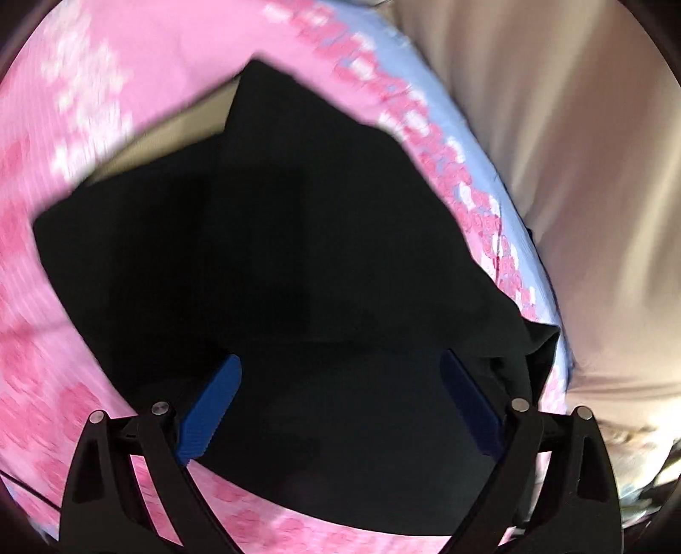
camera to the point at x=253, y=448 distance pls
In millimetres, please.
116 mm
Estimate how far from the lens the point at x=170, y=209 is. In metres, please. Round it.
0.11 m
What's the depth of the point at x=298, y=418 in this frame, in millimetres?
133 mm
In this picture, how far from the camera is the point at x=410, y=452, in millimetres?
166 mm
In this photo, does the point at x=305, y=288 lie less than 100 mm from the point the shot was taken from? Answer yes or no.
No
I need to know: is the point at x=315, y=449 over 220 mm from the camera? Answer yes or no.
No
